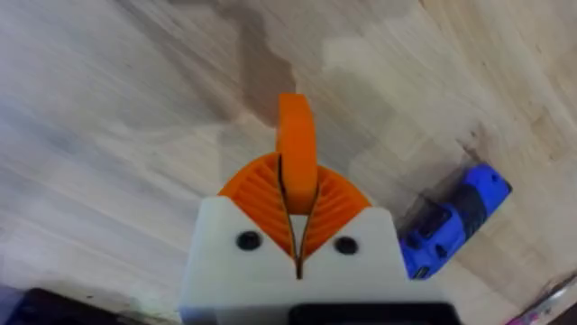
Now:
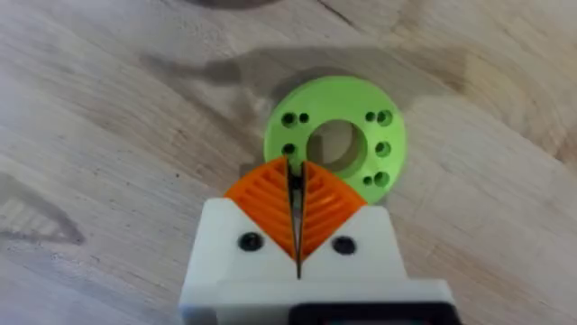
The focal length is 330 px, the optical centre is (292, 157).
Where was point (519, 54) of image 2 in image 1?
out of view
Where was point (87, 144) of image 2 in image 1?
out of view
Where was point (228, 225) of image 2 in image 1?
moved
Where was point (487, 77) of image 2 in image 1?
out of view
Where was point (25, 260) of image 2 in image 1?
out of view
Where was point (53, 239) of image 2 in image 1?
out of view
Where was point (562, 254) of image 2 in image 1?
[366, 68]
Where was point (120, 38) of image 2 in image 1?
out of view
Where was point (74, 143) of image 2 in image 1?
out of view
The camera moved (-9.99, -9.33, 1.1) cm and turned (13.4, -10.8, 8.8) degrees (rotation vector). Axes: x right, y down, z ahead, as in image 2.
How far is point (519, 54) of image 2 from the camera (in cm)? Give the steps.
In image 1: out of view, so can't triangulate
Estimated depth: about 21.9 cm
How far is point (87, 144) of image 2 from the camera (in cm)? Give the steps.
In image 1: out of view, so can't triangulate
Estimated depth: about 21.2 cm
